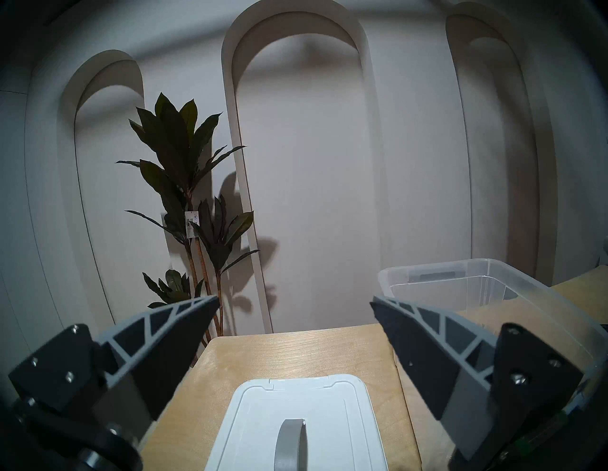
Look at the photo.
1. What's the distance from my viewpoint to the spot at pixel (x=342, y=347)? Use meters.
0.438 meters
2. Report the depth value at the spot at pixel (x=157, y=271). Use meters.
1.559 meters
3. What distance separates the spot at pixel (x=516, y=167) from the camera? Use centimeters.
137.9 centimeters
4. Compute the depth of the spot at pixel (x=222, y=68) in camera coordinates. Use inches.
45.5 inches
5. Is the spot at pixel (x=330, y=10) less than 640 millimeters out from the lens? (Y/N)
N
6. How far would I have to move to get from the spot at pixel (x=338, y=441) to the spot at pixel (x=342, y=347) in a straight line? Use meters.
0.196 meters
